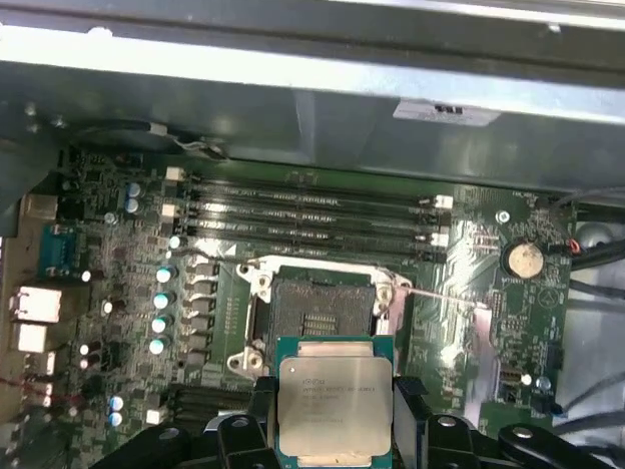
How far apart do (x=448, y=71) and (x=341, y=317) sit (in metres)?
0.17

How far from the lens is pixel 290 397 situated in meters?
0.15

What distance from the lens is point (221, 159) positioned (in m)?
0.23

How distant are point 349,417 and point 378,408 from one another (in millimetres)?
12

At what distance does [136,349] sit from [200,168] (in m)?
0.11

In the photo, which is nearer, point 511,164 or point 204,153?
point 511,164

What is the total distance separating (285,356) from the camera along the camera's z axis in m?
0.15

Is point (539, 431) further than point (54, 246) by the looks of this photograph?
No

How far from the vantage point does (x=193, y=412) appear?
0.757ft

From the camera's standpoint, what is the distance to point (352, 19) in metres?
0.08

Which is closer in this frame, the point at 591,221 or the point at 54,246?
the point at 54,246

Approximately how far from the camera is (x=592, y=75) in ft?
0.27

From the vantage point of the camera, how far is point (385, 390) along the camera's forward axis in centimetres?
15.0

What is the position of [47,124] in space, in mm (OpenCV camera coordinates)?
(-119, -49, 177)

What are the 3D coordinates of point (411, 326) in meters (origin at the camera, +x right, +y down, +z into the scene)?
(0.058, 0.054, 0.233)

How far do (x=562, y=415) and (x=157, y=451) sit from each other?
21.5cm

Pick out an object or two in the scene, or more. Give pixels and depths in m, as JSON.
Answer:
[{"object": "coin battery", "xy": [524, 260], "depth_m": 0.227}, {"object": "cpu", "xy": [335, 404], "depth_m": 0.149}, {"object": "black socket", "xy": [321, 313], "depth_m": 0.230}]

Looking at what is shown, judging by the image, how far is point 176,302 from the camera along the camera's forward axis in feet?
0.77
